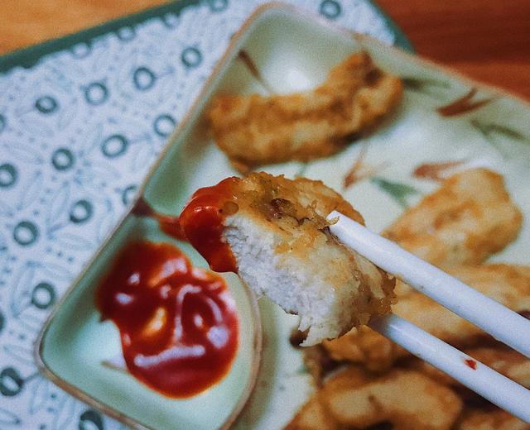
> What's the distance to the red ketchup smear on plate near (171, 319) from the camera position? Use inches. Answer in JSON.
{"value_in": 9.8}
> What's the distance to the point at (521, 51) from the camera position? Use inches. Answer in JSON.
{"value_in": 11.4}
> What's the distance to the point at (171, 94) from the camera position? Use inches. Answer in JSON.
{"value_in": 11.5}
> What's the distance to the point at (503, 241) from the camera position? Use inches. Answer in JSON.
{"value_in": 10.1}
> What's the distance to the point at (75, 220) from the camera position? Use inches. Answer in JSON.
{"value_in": 10.6}
